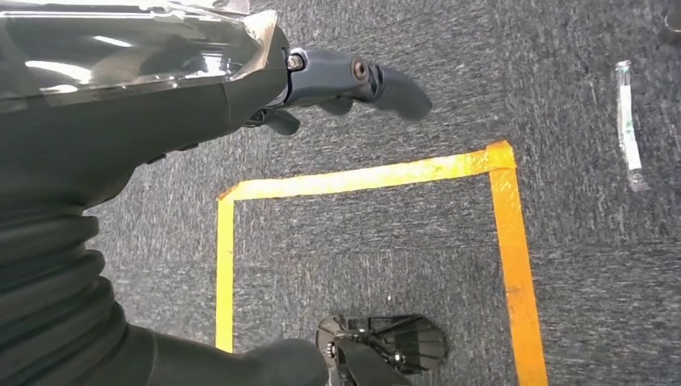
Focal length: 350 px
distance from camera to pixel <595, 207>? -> It's 15.1 inches away.
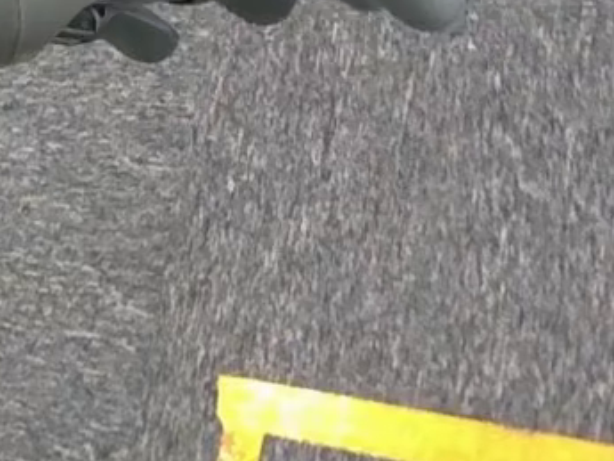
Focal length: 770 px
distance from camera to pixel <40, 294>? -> It's 24.4 inches away.
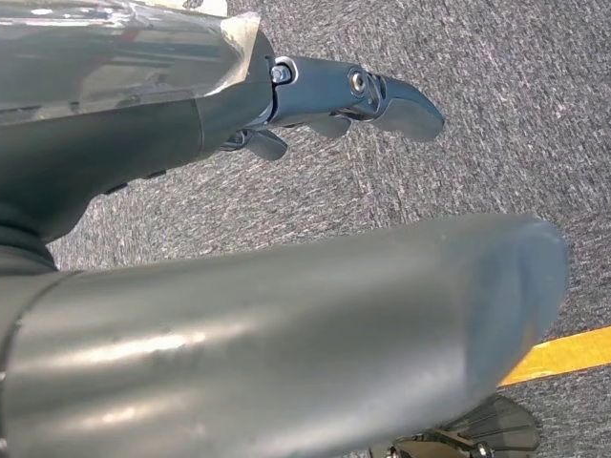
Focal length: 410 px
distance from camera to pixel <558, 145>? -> It's 19.2 inches away.
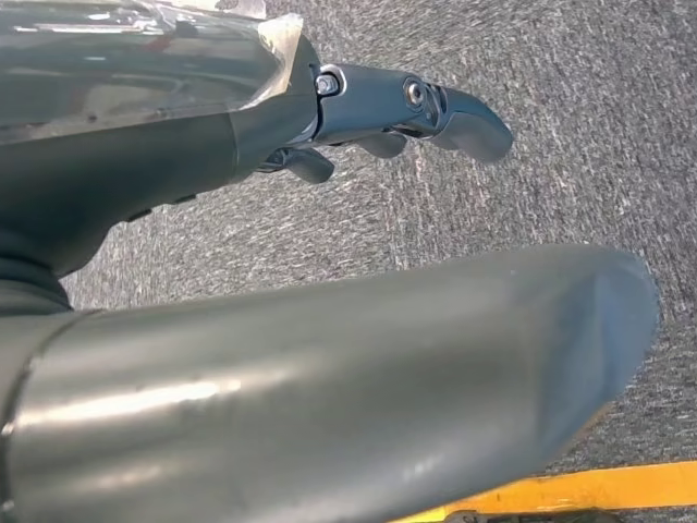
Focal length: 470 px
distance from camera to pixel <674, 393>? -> It's 16.7 inches away.
